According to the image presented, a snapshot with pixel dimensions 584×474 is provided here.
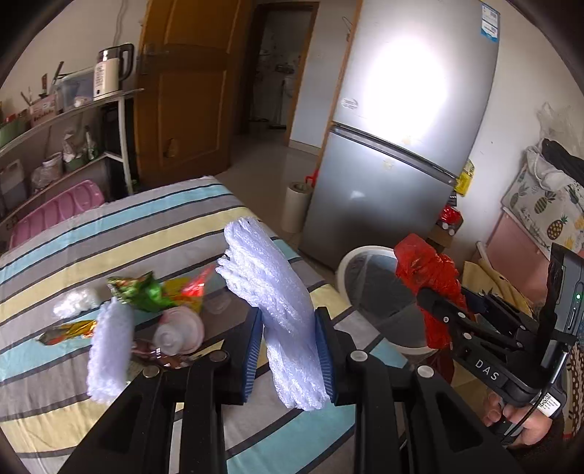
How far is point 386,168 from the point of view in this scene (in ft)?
2.182

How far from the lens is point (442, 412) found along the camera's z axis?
0.153 feet

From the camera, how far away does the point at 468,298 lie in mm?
167

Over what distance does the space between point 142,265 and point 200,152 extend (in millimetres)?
1355

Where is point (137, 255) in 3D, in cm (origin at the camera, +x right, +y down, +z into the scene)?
(-21.6, 0.0, 26.7)

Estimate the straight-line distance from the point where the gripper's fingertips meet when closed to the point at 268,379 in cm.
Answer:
10.3

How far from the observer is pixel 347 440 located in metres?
0.149

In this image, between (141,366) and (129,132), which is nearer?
(141,366)

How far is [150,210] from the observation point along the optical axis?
342 mm

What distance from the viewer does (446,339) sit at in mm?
150

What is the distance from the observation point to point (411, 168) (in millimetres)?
621

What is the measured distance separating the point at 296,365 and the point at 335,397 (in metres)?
0.043

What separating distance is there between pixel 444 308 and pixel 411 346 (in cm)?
30.2

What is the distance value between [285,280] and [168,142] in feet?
4.418

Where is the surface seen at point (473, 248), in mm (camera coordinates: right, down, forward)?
(1173, -45, 1071)

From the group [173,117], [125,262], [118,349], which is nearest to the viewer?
[118,349]

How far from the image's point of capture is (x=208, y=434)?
0.041m

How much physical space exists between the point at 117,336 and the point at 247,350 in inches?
5.78

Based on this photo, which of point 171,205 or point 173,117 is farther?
point 173,117

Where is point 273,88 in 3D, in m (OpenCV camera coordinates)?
(-0.261, -2.672, 2.852)

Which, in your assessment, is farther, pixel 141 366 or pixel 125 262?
pixel 125 262

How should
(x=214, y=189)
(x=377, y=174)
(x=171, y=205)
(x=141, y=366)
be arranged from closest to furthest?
(x=141, y=366)
(x=171, y=205)
(x=214, y=189)
(x=377, y=174)

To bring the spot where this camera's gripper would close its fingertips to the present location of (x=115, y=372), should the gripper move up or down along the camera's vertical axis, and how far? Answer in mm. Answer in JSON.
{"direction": "down", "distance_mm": 55}

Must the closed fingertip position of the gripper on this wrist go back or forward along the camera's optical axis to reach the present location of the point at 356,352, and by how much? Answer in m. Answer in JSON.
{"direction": "back", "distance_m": 0.054}

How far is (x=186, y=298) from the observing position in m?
0.211

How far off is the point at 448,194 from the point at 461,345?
0.701 m

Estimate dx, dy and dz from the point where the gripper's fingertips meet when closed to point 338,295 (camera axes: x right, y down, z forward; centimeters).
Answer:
(6.4, 1.8, 15.3)
